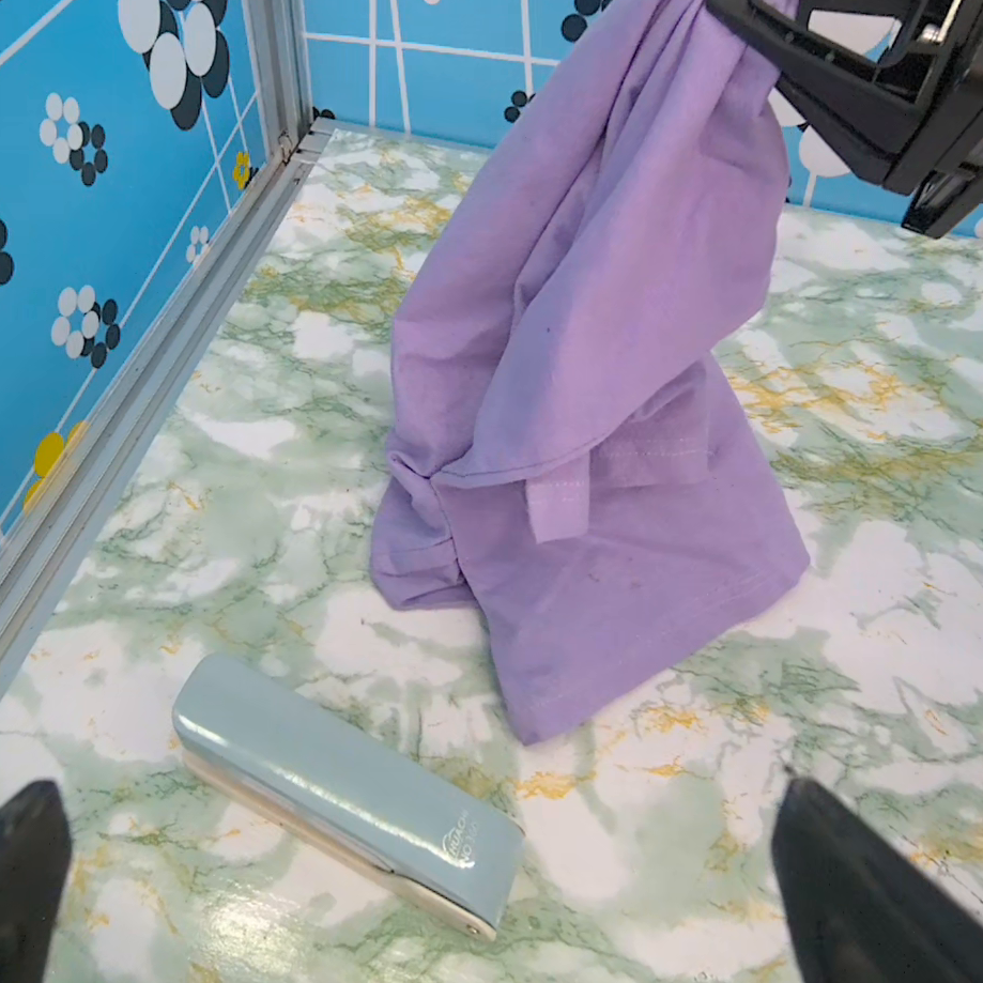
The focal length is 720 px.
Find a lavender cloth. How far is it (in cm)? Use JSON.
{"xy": [581, 506], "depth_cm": 30.7}
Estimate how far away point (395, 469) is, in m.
0.389
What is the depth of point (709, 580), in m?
0.371
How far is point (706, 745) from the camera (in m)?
0.339
